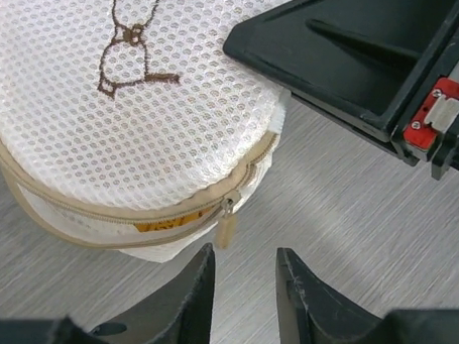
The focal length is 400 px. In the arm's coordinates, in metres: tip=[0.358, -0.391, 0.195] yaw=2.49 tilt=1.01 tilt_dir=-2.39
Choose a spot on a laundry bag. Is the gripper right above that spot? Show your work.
Laundry bag: pixel (131, 137)
Spot straight below the gripper: (193, 248)
Offset right in the picture: about -0.044 m
Offset up in the picture: about 0.047 m
Picture right, in the arm's axes = (cos(yaw), sin(yaw)) = (cos(2.49), sin(2.49)) = (-0.795, 0.606)
Picture up, in the arm's axes = (-sin(yaw), cos(yaw)) = (-0.606, -0.795)
Move = offset right * picture right + offset up * picture up = -0.044 * (-0.795, 0.606) + 0.047 * (-0.606, -0.795) = (0.006, -0.064) m
Target = tip + move = (0.358, -0.391) + (0.006, -0.064) = (0.364, -0.455) m
Length of the move = sqrt(0.006^2 + (-0.064)^2) = 0.064 m
Lined up (within 0.02 m)? 0.064 >= 0.02, so no
